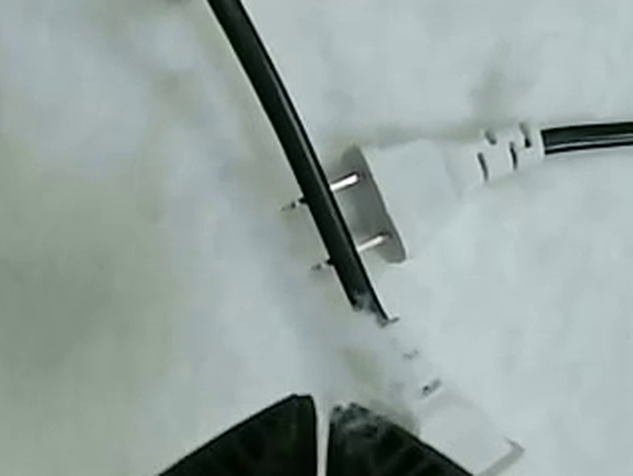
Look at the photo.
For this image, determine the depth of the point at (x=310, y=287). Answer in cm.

The camera is 17.6 cm from the point at (x=310, y=287).

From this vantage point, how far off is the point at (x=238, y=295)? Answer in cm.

It's roughly 17.5 cm from the lens.

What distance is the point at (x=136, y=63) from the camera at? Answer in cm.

The point at (x=136, y=63) sits about 17.8 cm away.

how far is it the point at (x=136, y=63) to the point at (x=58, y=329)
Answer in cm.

approx 5.3 cm

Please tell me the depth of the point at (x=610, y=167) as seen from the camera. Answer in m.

I'd estimate 0.182 m.

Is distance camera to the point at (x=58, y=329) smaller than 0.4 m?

Yep

